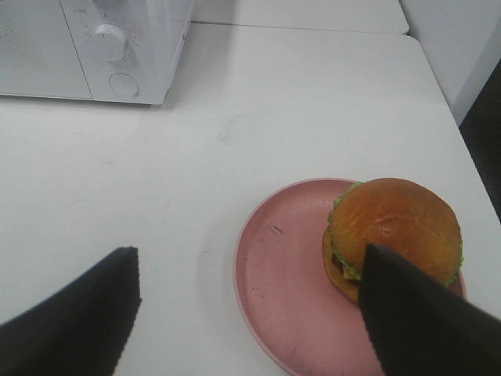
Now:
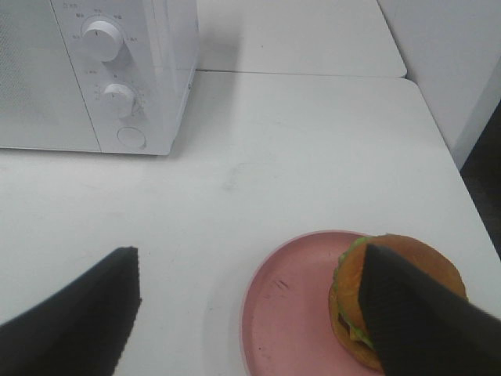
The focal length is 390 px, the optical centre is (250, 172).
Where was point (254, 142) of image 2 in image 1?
[250, 95]
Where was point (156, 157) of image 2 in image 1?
[150, 106]
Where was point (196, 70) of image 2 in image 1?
[191, 22]
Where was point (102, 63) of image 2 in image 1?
[93, 1]
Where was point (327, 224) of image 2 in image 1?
[323, 174]
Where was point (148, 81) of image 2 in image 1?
[140, 21]
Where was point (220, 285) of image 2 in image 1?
[214, 230]
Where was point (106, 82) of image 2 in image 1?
[97, 23]
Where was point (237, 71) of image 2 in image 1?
[234, 24]
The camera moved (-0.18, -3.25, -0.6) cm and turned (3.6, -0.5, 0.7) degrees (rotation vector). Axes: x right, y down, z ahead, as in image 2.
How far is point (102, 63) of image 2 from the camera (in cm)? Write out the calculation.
In image 1: (93, 1)
Lens distortion: small
Without the rotation = (93, 1) rotated by (-3.6, 0.5, -0.7) degrees = (99, 32)
Shift in y = 32 - 63 = -31 px
Pixels from centre = 32 - 172 = -140 px
Depth = (focal length * move down - pixels from centre * move ahead) / shift = (390 * (-3.25) - (-140) * (-0.6)) / (-31) = (-1267.5 - 84) / (-31) = -1351.5 / (-31) = 43.6 cm
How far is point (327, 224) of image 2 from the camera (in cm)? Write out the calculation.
In image 1: (323, 174)
Lens distortion: small
Without the rotation = (323, 174) rotated by (-3.6, 0.5, -0.7) degrees = (327, 198)
Shift in y = 198 - 224 = -26 px
Pixels from centre = 198 - 172 = 26 px
Depth = (focal length * move down - pixels from centre * move ahead) / shift = (390 * (-3.25) - 26 * (-0.6)) / (-26) = (-1267.5 - (-15.6)) / (-26) = -1251.9 / (-26) = 48.2 cm
